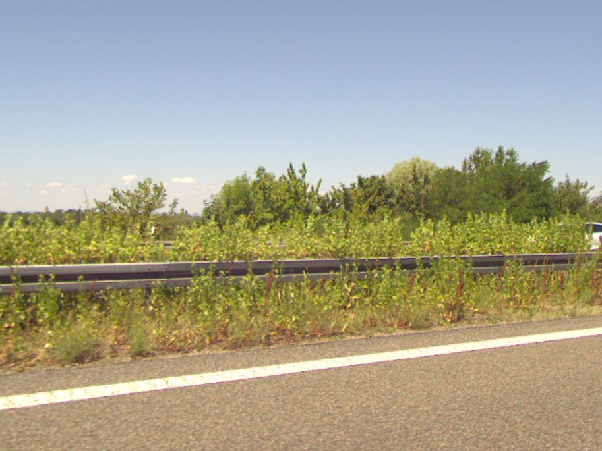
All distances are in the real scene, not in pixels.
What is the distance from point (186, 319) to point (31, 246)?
6.59 feet

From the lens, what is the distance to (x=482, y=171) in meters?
47.2

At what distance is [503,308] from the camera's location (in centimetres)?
966

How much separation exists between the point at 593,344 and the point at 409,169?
36.0 m

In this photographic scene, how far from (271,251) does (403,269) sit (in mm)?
2333

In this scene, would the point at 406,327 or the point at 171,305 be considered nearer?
the point at 171,305

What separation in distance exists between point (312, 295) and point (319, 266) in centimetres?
106

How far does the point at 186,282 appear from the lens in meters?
7.87

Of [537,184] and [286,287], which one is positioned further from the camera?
[537,184]

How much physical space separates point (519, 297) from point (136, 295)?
19.1 feet

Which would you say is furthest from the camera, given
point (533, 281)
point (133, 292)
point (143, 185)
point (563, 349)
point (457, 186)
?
point (457, 186)

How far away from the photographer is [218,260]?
8408mm

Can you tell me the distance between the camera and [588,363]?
6586 millimetres

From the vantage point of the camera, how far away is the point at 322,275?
921 centimetres

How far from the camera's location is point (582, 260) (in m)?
11.6

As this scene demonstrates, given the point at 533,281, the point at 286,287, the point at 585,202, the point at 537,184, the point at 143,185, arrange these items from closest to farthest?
the point at 286,287 → the point at 533,281 → the point at 143,185 → the point at 537,184 → the point at 585,202

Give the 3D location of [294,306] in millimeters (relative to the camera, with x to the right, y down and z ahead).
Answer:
(-89, 914, 7659)

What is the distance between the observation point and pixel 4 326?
22.2 ft

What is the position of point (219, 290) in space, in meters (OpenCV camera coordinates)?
(-1.04, 0.79, 8.17)

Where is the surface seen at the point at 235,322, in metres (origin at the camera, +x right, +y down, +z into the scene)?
(-0.78, 1.10, 7.67)

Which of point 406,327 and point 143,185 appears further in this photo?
point 143,185

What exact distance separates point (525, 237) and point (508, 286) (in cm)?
256

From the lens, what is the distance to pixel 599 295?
1164 cm
